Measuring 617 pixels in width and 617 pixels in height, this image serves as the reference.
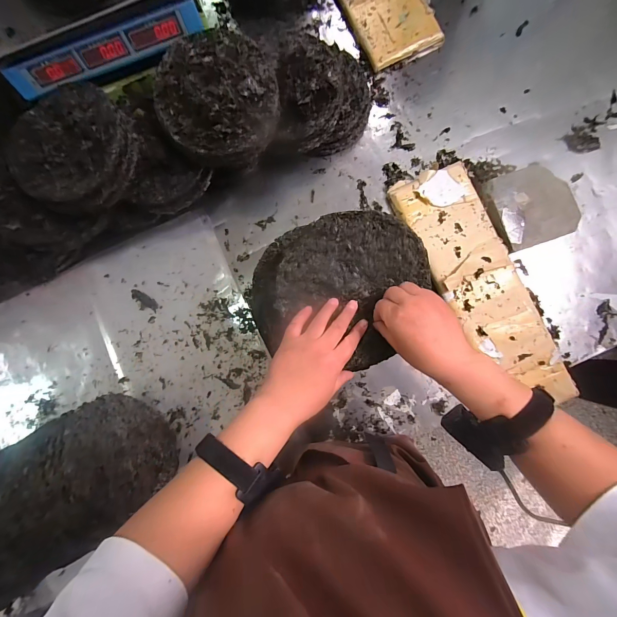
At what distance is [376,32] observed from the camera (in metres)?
0.616

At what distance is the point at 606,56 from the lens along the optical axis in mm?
609

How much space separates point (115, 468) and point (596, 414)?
165.6 centimetres

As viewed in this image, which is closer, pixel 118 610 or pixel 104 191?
pixel 118 610

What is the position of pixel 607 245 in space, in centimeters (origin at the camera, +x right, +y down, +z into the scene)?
(59.5, -12.6, 59.4)

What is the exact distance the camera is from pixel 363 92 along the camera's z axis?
0.591 metres

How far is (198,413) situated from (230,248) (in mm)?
335

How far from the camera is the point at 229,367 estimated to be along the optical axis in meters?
0.582

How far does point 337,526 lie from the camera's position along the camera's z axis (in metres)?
0.232

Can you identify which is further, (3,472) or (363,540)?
(3,472)

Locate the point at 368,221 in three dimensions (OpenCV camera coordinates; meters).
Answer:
(0.074, -0.107, 0.370)

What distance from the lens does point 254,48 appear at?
47.7 cm

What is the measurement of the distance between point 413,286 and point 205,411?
0.452 meters

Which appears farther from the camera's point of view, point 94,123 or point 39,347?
point 39,347

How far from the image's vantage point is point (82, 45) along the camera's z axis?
0.484 m

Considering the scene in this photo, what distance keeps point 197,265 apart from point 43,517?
1.410ft

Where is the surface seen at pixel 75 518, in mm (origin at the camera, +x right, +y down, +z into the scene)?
(-300, 271, 386)

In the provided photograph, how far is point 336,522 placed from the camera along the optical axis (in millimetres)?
237

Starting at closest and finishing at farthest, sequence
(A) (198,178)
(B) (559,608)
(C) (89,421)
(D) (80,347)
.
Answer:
(B) (559,608)
(C) (89,421)
(A) (198,178)
(D) (80,347)

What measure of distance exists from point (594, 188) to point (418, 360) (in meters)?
0.603

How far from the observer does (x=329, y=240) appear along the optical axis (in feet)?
1.241

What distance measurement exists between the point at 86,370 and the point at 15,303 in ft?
0.657

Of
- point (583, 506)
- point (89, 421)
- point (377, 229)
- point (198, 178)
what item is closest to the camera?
point (583, 506)
